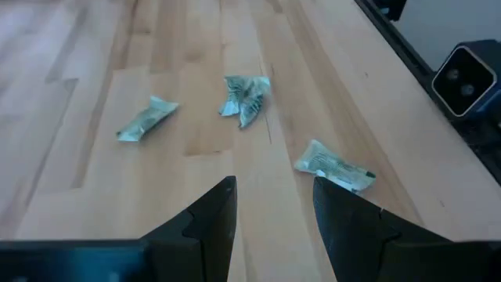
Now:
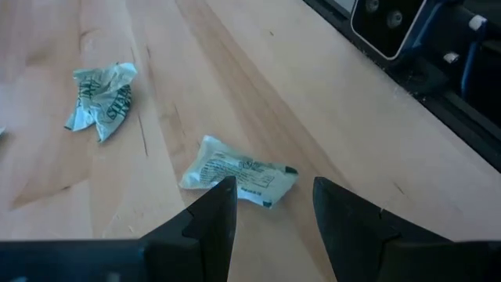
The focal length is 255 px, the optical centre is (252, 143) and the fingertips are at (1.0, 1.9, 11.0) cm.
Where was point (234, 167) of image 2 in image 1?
[332, 164]
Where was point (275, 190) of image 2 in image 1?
[359, 184]
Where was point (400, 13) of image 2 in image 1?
[472, 87]
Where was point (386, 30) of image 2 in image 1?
[459, 95]
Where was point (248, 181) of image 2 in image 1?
[342, 174]
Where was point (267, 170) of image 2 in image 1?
[354, 171]
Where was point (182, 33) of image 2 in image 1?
[298, 61]
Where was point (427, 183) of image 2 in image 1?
[464, 206]
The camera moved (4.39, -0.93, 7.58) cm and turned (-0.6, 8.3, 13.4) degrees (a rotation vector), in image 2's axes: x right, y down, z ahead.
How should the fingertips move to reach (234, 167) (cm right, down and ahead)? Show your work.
In image 1: (332, 164)
Lens distortion: small
With the camera's turn undone = (332, 164) rotated by (0.6, -8.3, -13.4) degrees = (295, 146)
Disparity in x = 295 − 234 = 61 px
Pixels from centre = 295 − 252 = 43 px
Depth = (focal length × move right − pixels from centre × move ahead) / disparity = (255 × 4.39 − 43 × 7.58) / 61 = (1119.45 − 325.94) / 61 = 793.51 / 61 = 13.0 cm
Right of the camera = (x − centre x) × depth / focal length = (234 − 252) × 13.0 / 255 = -0.9 cm
Down from the camera = (y − centre y) × depth / focal length = (167 − 143) × 13.0 / 255 = 1.2 cm
Offset = (right, down, depth) − fingertips = (-0.9, 1.2, 13.0) − (1.0, 1.9, 11.0) = (-1.9, -0.7, 2.0) cm
If I closed now, would that point be between the fingertips? no
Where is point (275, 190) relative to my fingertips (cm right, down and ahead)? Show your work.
In image 1: (359, 184)
Lens distortion: small
With the camera's turn undone = (359, 184) rotated by (0.6, -8.3, -13.4) degrees = (324, 159)
Disparity in x = 324 − 275 = 49 px
Pixels from centre = 324 − 252 = 72 px
Depth = (focal length × move right − pixels from centre × move ahead) / disparity = (255 × 4.39 − 72 × 7.58) / 49 = (1119.45 − 545.76) / 49 = 573.69 / 49 = 11.7 cm
Right of the camera = (x − centre x) × depth / focal length = (275 − 252) × 11.7 / 255 = 1.1 cm
Down from the camera = (y − centre y) × depth / focal length = (190 − 143) × 11.7 / 255 = 2.2 cm
Offset = (right, down, depth) − fingertips = (1.1, 2.2, 11.7) − (1.0, 1.9, 11.0) = (0.1, 0.3, 0.7) cm
If I closed now, would that point be between the fingertips? maybe
